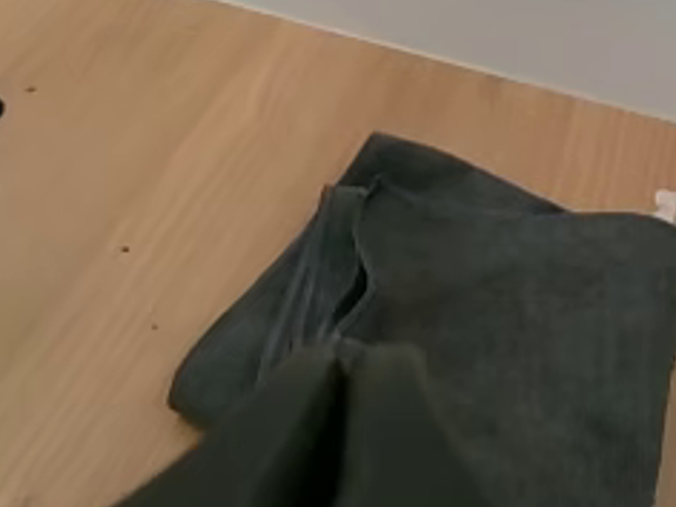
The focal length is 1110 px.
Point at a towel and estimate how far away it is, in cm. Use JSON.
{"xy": [491, 310], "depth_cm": 48.8}
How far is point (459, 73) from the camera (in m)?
0.646
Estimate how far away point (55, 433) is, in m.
0.440
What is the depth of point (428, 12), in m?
0.638
